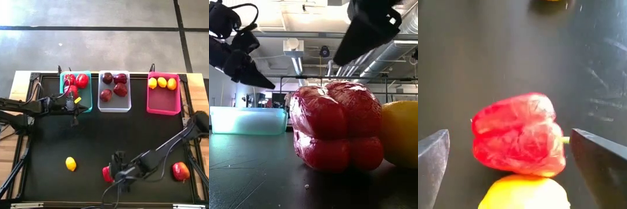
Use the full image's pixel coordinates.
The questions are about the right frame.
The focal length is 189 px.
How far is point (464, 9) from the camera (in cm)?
25.0
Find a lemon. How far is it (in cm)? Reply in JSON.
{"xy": [526, 191], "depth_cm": 14.1}
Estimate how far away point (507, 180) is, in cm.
15.2
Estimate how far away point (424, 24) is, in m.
0.246
